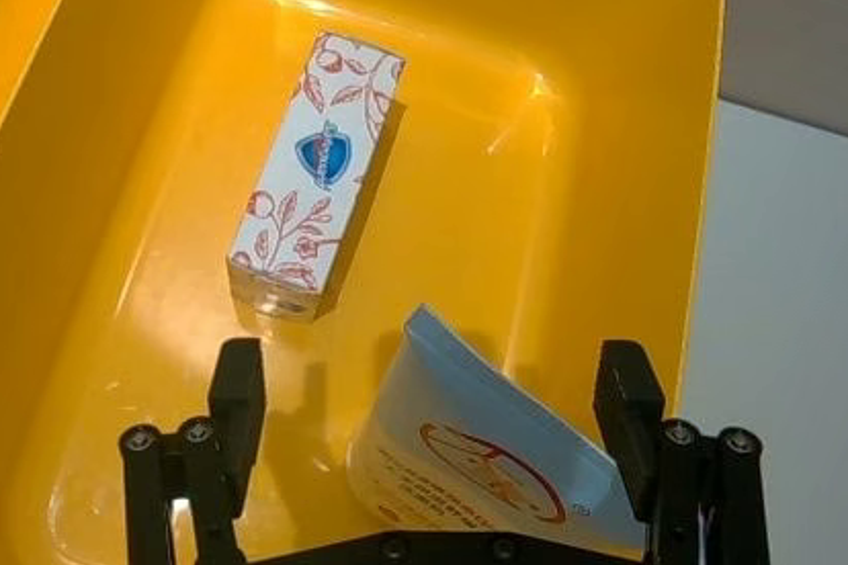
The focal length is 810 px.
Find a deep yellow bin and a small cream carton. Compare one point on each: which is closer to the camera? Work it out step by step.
Deep yellow bin: at (535, 213), depth: about 36.7 cm
Small cream carton: at (300, 209), depth: about 28.4 cm
Comparison: 28.4 < 36.7
Closer: small cream carton
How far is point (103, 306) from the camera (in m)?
0.33
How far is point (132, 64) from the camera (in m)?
0.31
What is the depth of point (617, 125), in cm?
32.9
